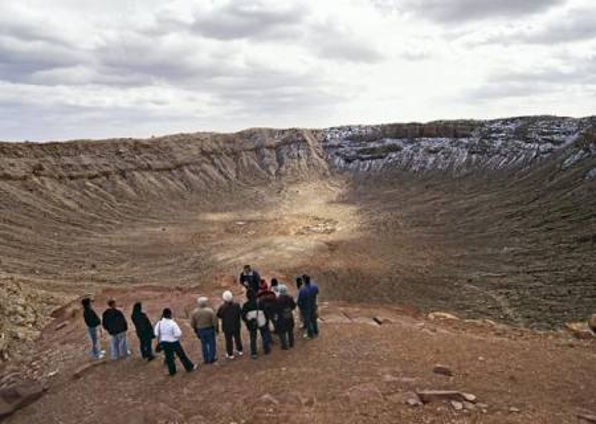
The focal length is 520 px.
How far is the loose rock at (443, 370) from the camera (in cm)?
850.0
